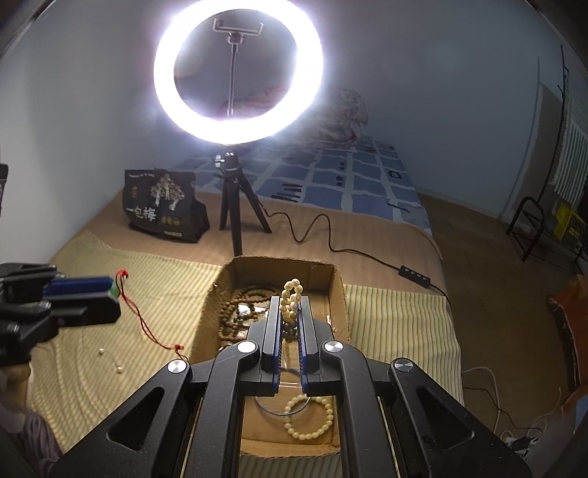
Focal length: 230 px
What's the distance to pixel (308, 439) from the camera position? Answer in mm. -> roughly 187 millimeters
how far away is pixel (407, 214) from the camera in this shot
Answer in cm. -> roughly 60.9 centimeters
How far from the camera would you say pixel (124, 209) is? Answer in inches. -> roughly 18.1 inches
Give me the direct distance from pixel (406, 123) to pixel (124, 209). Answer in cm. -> roughly 161.3 centimeters
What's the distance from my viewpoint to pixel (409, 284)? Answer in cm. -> roughly 38.7 centimeters
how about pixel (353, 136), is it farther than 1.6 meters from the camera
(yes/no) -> no
